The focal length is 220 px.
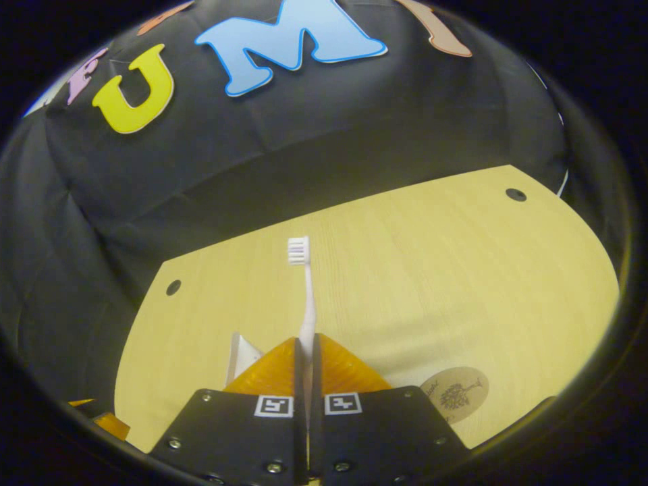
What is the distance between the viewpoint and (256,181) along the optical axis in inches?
18.37

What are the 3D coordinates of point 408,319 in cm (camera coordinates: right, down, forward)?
(10.2, 9.9, 23.6)

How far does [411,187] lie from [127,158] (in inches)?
28.35

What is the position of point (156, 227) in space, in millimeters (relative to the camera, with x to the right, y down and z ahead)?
(-513, -72, 547)

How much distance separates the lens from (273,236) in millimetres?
479

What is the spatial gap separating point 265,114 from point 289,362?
445 mm

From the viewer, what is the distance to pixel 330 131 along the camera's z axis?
1.273 ft

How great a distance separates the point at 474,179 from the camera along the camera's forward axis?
1.336ft

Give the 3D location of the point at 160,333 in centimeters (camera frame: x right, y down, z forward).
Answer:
(-33.3, 20.4, 32.9)

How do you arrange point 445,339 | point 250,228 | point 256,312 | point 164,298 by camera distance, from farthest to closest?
point 250,228
point 164,298
point 256,312
point 445,339

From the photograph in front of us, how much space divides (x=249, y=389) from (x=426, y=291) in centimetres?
24.7

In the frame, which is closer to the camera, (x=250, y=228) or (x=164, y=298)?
(x=164, y=298)

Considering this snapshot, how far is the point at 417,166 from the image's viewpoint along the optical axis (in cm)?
44.1

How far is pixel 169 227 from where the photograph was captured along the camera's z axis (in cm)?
55.1

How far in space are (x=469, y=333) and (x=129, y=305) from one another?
3.608 feet

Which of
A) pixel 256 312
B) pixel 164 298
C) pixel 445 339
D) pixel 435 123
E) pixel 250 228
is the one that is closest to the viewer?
pixel 445 339

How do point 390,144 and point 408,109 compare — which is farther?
point 390,144

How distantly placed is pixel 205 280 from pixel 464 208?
21.25 inches

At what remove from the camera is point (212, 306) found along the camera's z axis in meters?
0.349

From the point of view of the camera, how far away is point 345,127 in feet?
1.244

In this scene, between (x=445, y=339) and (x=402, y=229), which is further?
(x=402, y=229)

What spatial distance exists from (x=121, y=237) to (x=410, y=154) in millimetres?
956

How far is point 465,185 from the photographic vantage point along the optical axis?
40.5 centimetres
